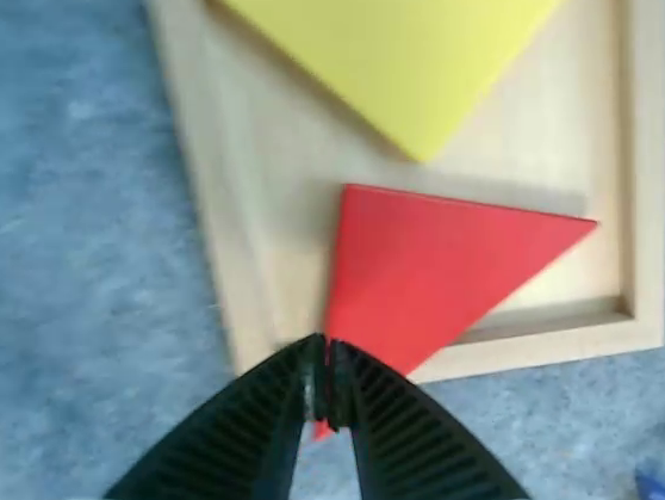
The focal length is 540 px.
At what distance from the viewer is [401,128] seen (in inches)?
5.17

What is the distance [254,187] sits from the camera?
14.2 centimetres

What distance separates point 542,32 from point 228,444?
12.1 centimetres

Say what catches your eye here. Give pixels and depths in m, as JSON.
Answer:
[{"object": "yellow triangle", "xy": [409, 36], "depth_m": 0.126}, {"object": "red triangle", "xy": [433, 264], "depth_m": 0.143}]

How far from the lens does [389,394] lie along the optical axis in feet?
0.342

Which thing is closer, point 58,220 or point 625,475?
point 58,220

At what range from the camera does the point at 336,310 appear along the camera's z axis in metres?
0.147

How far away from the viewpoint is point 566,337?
0.148 metres

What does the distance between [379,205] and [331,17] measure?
0.152ft

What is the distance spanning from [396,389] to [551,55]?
0.308ft

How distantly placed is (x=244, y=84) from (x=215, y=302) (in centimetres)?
5.8

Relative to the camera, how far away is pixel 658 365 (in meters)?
0.159

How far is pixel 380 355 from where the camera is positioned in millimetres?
149

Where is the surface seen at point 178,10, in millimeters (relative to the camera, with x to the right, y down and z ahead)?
(-36, -57, 131)

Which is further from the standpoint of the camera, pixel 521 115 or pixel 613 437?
pixel 613 437

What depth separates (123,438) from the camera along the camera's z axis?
0.160 meters

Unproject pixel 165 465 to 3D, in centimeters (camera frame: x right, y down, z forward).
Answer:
(-2.6, 3.3, 8.5)
